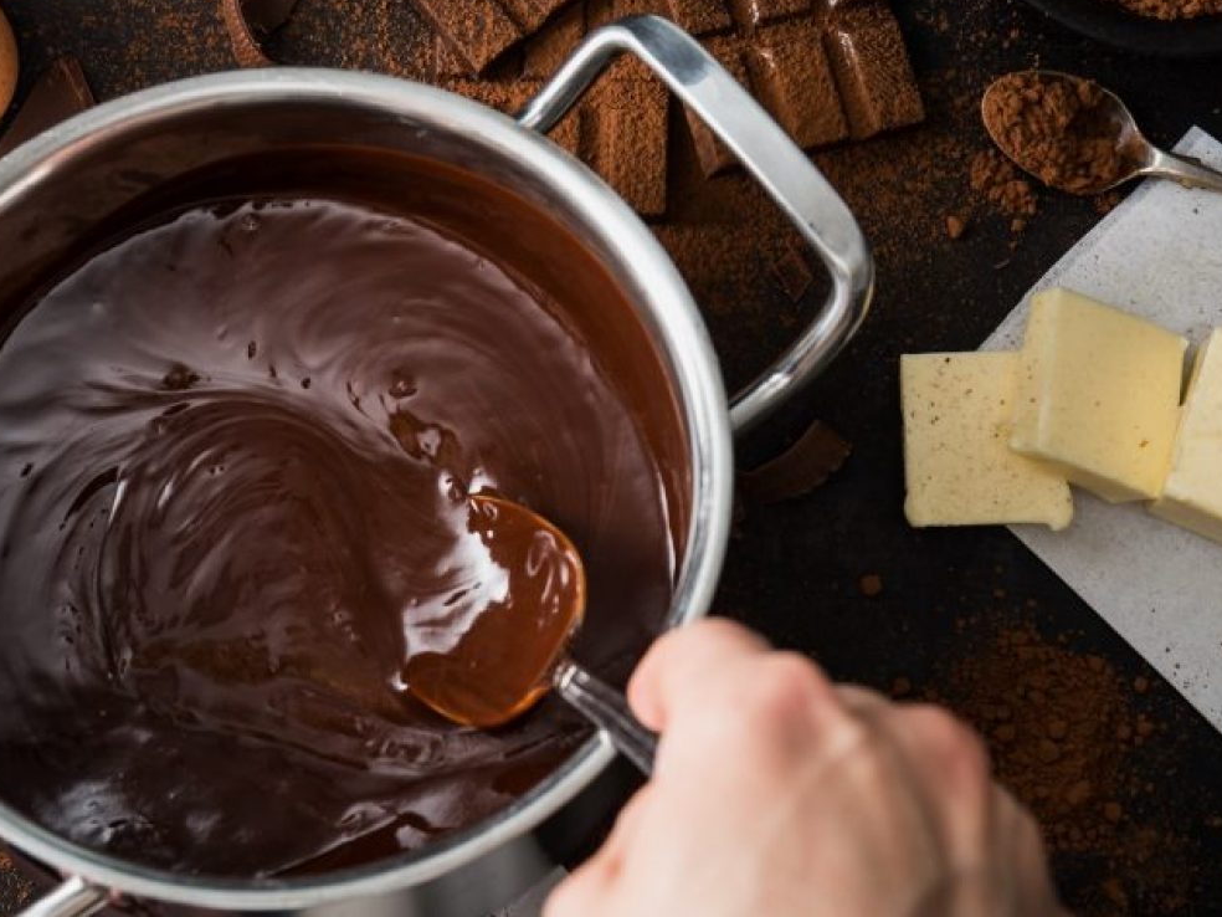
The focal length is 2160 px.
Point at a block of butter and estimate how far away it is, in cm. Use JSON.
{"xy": [1099, 395], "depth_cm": 47.1}
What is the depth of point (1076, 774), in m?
0.477
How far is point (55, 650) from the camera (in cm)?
41.2
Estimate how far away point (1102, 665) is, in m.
0.481
